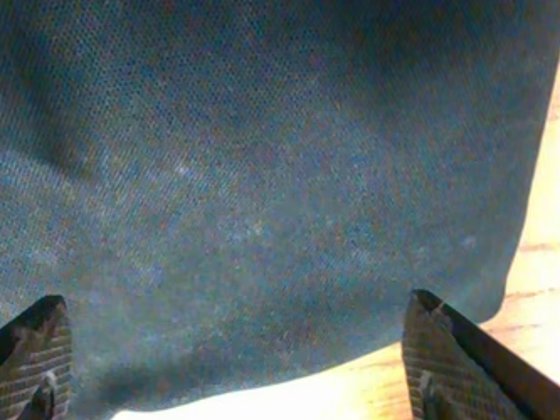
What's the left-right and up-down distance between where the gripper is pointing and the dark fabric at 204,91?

Left by 7 mm, then up by 27 mm

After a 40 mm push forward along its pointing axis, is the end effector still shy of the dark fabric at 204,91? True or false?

True

